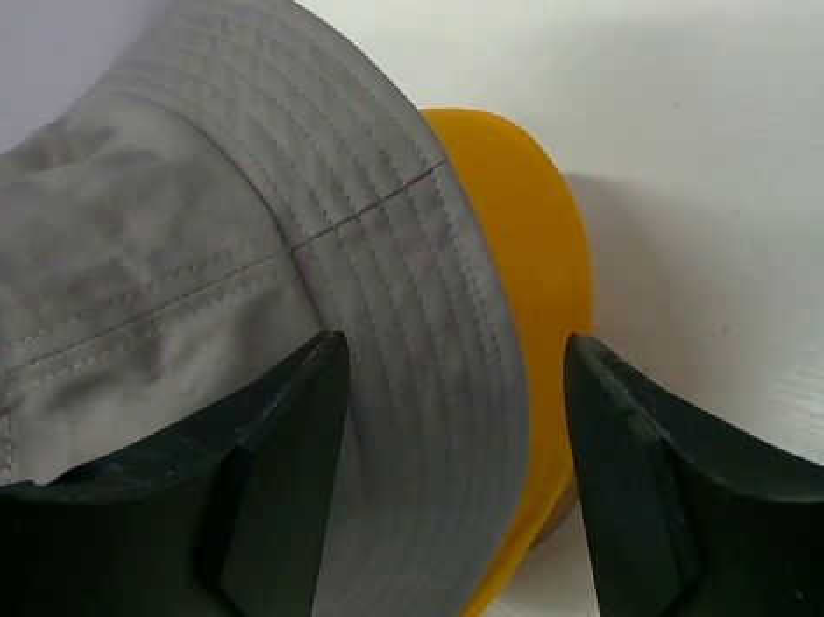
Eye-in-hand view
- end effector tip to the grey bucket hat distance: 3.8 centimetres
